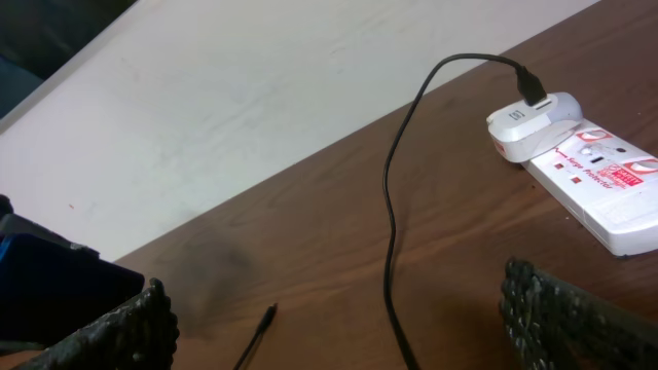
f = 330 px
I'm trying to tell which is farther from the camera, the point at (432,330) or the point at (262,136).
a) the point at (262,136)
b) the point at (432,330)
a
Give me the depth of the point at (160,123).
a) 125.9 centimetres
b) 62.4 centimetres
b
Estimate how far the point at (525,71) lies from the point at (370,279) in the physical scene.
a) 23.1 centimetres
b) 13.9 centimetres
a
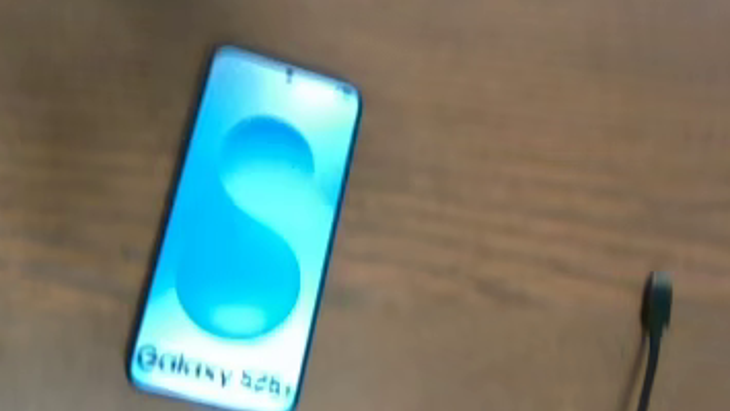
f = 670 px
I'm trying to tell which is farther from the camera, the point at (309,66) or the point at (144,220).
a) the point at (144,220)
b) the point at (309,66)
b
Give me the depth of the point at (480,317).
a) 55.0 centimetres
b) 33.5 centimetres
b
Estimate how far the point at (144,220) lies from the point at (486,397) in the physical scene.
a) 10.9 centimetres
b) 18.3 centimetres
b
